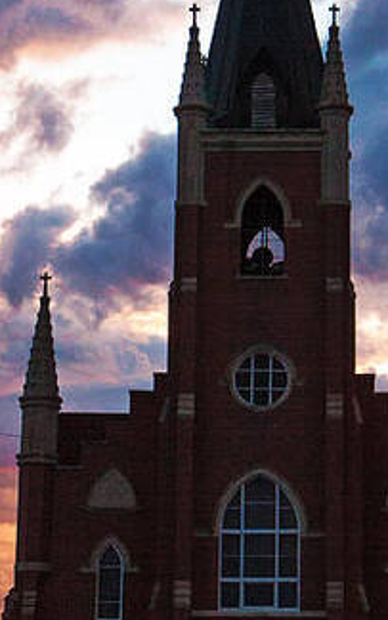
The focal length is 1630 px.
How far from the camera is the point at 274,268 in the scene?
49.6 meters

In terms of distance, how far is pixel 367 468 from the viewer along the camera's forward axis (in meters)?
48.3

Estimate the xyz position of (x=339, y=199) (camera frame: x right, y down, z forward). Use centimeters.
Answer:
(438, -334, 4905)

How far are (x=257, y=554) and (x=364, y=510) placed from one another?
3.46 m

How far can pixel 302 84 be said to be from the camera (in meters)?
51.5

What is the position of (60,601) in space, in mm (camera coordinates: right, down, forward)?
(-3860, 8467, 47844)

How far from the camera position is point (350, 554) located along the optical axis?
1809 inches

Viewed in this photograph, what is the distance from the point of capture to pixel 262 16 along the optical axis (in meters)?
52.6

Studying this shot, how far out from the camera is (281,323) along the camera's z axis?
159 ft

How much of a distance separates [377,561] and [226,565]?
14.7 feet

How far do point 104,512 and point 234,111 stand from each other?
42.7ft

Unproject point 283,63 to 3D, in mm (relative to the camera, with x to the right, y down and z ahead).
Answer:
(2851, -7837, 51706)

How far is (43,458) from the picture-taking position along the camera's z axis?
49.0 meters

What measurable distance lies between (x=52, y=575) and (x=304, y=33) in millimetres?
19029

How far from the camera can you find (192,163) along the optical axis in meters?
49.9

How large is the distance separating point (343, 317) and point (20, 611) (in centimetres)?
1257

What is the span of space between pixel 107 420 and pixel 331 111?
11612mm

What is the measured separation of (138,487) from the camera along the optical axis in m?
48.6
